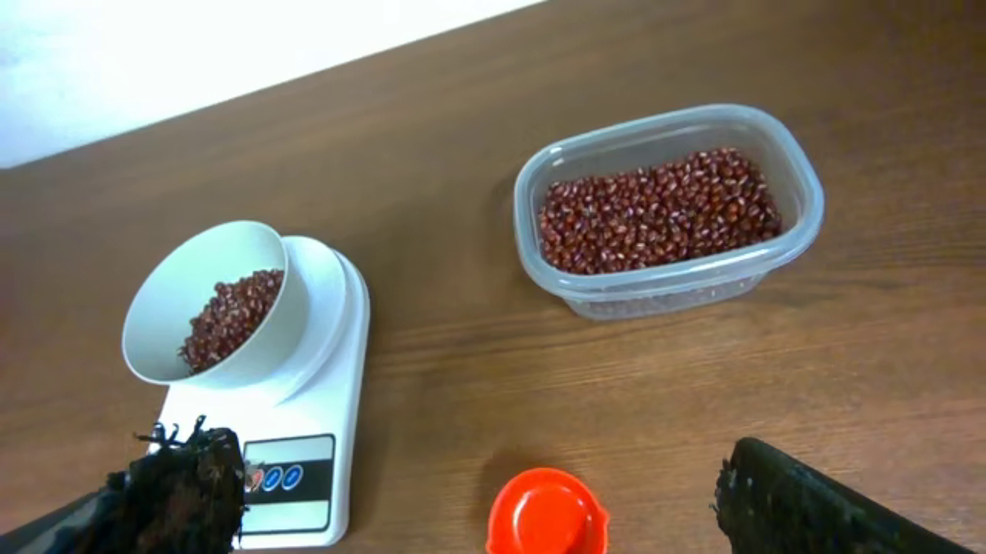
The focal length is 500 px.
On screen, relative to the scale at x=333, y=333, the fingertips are lower.
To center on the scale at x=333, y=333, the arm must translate left.
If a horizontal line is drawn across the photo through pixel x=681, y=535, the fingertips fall above it.
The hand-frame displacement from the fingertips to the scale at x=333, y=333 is 10.7 cm to the left, 10.5 cm down and 22.0 cm forward.
